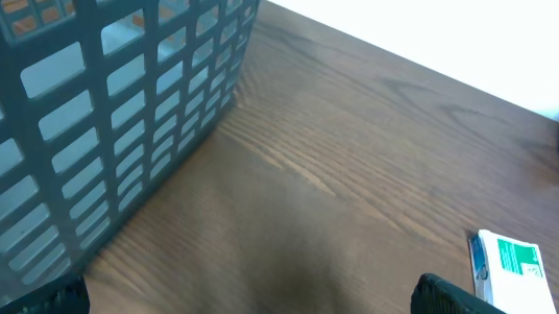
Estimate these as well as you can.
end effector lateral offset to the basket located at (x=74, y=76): 3 inches left
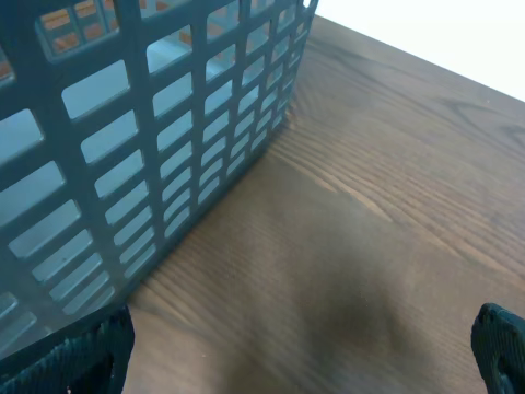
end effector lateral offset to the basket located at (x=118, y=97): 3 inches left
